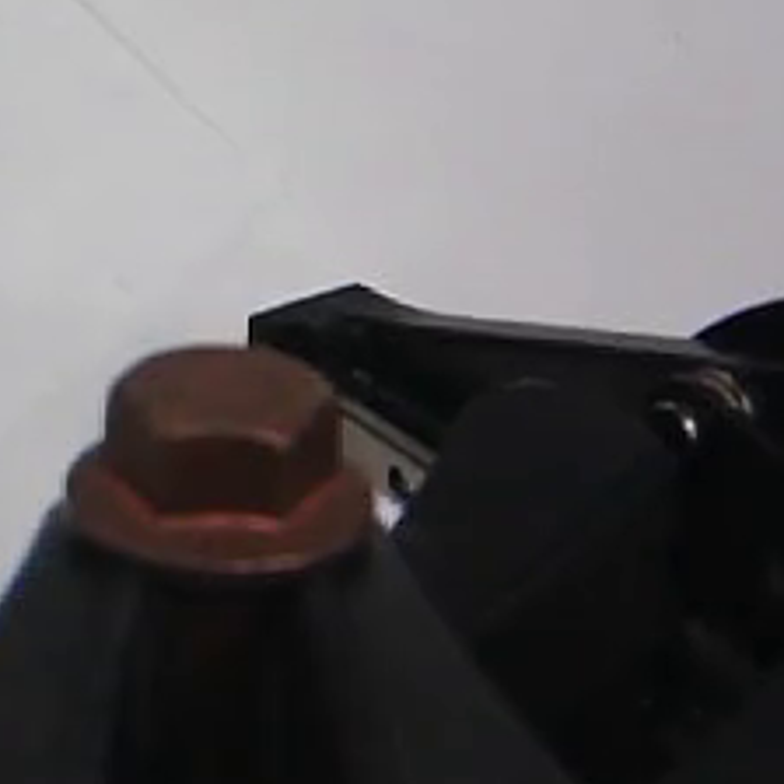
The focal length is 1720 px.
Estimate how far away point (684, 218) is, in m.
0.715
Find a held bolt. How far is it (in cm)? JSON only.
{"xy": [225, 449], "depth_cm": 10.2}
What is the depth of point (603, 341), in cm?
18.9
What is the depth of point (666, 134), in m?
0.706
